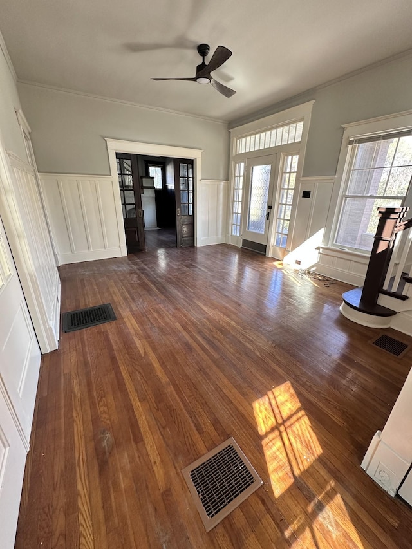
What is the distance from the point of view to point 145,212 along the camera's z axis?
8.35 m

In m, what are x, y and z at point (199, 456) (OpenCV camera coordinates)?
(-0.04, 1.07, 1.29)

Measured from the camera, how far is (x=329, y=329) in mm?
2508

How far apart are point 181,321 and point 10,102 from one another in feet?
10.2

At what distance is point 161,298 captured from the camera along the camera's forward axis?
316cm

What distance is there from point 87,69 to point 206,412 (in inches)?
186

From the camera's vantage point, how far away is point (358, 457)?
4.22 feet

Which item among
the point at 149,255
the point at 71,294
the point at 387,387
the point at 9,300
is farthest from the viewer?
the point at 149,255

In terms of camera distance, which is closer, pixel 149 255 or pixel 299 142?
pixel 299 142

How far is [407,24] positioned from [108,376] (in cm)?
459

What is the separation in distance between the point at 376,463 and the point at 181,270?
11.8 ft

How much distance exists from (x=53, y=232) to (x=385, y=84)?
5915mm

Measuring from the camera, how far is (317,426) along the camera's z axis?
4.82ft

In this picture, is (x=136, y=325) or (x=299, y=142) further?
(x=299, y=142)

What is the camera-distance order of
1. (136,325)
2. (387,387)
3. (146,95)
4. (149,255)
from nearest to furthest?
(387,387), (136,325), (146,95), (149,255)

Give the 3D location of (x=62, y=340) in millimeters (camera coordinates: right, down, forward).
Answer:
(-1499, 684, 2283)

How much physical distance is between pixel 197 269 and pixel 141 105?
360cm

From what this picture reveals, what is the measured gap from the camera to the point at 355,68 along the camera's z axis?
10.3 feet

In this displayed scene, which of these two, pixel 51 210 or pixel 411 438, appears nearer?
pixel 411 438

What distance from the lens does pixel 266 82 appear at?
3.55 metres

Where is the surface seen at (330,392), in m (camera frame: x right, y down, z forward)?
(0.97, 0.93, 1.71)

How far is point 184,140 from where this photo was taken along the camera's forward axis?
5223 mm

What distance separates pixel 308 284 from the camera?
3715mm
